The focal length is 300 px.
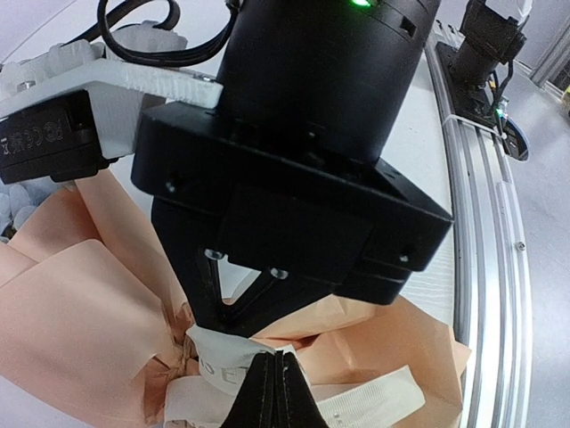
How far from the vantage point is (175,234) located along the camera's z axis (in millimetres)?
74

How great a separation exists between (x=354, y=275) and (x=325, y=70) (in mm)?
46

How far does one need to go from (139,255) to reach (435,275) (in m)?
0.238

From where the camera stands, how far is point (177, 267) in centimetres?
8.5

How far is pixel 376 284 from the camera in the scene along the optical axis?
6.5cm

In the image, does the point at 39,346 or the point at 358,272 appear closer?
the point at 358,272

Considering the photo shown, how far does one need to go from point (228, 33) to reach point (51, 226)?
0.531ft

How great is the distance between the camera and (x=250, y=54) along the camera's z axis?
6.6cm

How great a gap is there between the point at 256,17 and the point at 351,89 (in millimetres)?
29

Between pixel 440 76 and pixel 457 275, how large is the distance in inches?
12.21

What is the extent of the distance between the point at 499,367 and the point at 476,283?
3.31 inches

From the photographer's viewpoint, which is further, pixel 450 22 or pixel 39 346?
pixel 450 22

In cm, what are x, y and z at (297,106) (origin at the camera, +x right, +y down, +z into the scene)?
(0.4, -2.3, 6.5)

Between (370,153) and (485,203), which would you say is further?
(485,203)

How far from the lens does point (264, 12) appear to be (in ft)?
0.204

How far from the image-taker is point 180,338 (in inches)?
5.75

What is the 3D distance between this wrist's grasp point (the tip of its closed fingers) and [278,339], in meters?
0.069

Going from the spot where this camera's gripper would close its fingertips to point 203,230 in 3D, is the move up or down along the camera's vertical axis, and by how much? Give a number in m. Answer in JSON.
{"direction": "up", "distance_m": 0.046}

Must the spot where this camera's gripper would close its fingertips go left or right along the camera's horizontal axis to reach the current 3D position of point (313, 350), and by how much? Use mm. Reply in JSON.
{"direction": "right", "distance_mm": 20}

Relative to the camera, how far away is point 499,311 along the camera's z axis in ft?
0.720

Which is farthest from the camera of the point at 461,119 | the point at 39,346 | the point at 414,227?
the point at 461,119

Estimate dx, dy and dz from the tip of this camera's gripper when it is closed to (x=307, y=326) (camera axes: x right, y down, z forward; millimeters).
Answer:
(16, 13, 64)

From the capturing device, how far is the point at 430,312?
226 millimetres

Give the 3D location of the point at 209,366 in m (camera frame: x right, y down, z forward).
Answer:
(-0.029, 0.067, 0.115)

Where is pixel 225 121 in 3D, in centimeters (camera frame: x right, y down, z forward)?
(-1.1, -1.8, 6.1)

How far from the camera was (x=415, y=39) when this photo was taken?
6.4 cm

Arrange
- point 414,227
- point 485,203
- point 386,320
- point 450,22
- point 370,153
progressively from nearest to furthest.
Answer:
1. point 414,227
2. point 370,153
3. point 386,320
4. point 485,203
5. point 450,22
